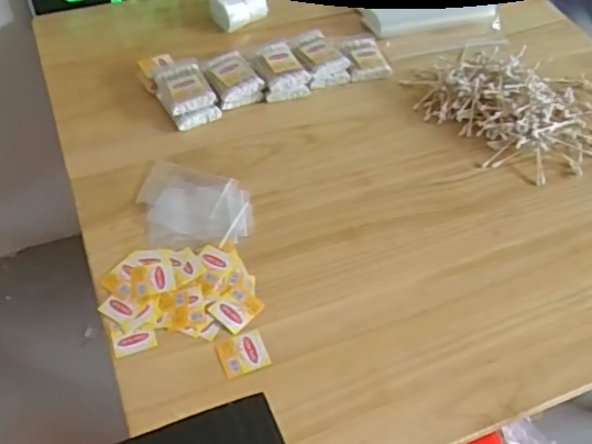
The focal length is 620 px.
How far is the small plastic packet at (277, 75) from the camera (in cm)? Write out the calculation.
Edge pixels: (271, 44), (292, 99)
Actual size ≈ 7.8 cm
Size in pixels = √((292 − 271)² + (99 − 44)²) = 59 px
Depth = focal length × actual size ÷ size in pixels = 620 × 7.8 ÷ 59 = 82.0 cm
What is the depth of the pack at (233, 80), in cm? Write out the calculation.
Edge pixels: (222, 54), (247, 104)
Actual size ≈ 7.3 cm
Size in pixels = √((247 − 222)² + (104 − 54)²) = 56 px
Depth = focal length × actual size ÷ size in pixels = 620 × 7.3 ÷ 56 = 80.8 cm
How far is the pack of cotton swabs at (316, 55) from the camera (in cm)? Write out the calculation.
Edge pixels: (310, 30), (335, 85)
Actual size ≈ 8.2 cm
Size in pixels = √((335 − 310)² + (85 − 30)²) = 60 px
Depth = focal length × actual size ÷ size in pixels = 620 × 8.2 ÷ 60 = 84.7 cm
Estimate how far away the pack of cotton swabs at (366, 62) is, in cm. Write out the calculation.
Edge pixels: (360, 38), (372, 79)
Actual size ≈ 6.1 cm
Size in pixels = √((372 − 360)² + (79 − 38)²) = 43 px
Depth = focal length × actual size ÷ size in pixels = 620 × 6.1 ÷ 43 = 88.0 cm
